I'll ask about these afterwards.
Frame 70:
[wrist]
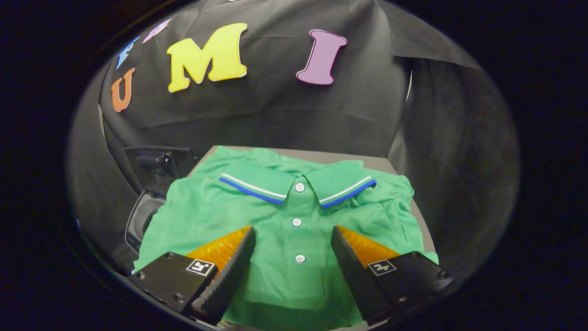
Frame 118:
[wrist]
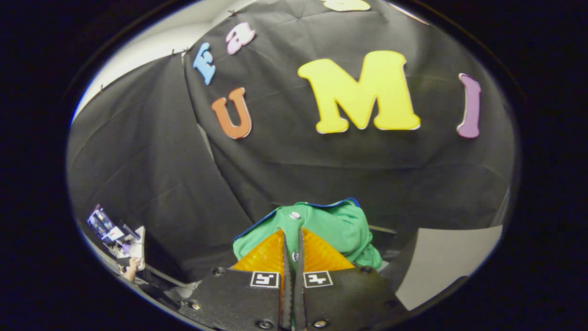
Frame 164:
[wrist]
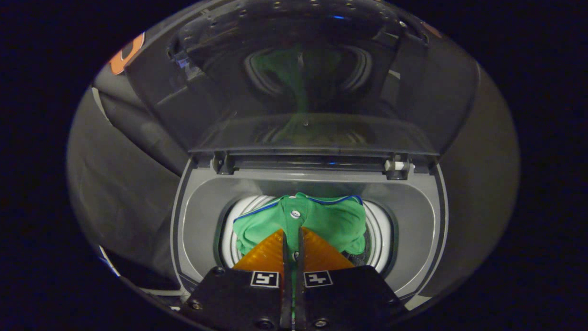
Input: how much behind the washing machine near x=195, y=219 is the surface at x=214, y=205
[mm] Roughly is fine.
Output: about 29 mm
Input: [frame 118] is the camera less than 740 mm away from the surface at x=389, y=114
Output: yes
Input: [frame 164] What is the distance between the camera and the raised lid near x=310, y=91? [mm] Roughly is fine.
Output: about 110 mm
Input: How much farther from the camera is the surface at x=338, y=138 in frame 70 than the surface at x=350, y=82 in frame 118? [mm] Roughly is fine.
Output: 232 mm
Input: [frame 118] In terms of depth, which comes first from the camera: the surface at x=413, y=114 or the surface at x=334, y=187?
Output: the surface at x=413, y=114
